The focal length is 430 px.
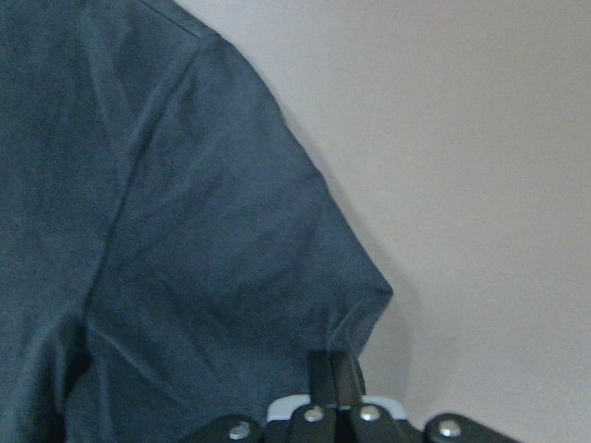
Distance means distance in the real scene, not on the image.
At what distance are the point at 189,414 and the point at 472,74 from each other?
213mm

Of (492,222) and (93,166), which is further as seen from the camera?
(93,166)

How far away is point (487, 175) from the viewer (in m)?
0.203

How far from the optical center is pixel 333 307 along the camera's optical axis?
0.640 ft

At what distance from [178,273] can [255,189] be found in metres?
0.056

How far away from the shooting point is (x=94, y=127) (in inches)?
9.41

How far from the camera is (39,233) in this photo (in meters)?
0.229

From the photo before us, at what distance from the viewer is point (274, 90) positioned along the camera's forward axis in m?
0.232

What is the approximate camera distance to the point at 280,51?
0.237m

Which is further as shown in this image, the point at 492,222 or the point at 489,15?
the point at 489,15

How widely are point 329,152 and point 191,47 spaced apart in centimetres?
9.8

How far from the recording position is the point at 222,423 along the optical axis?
10.2 centimetres

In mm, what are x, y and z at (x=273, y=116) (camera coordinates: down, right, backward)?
(-54, -12, -224)

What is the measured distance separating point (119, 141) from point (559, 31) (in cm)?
23.4

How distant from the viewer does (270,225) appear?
0.207m

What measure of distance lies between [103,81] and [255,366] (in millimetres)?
179

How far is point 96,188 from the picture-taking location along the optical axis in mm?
229

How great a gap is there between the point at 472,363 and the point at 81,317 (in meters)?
0.184

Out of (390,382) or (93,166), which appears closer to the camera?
(390,382)

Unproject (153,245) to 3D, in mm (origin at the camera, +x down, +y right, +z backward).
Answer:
(13, -72, -215)

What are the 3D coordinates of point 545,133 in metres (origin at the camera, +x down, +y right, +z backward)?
(-0.041, 0.118, -0.202)
